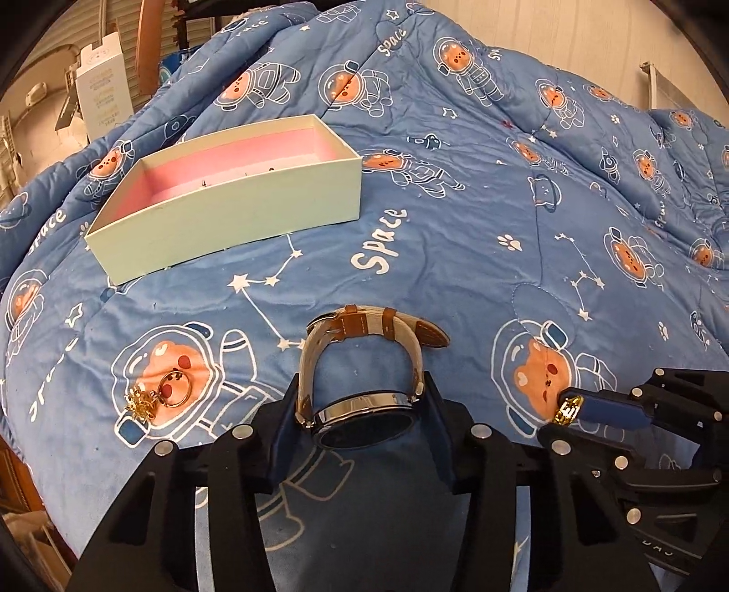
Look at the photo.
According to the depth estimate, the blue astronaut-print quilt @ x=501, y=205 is 9.0 inches from the camera.
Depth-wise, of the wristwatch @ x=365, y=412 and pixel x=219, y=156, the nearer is the wristwatch @ x=365, y=412.
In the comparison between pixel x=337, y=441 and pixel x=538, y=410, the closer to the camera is pixel x=337, y=441.
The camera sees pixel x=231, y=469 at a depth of 2.3 inches.
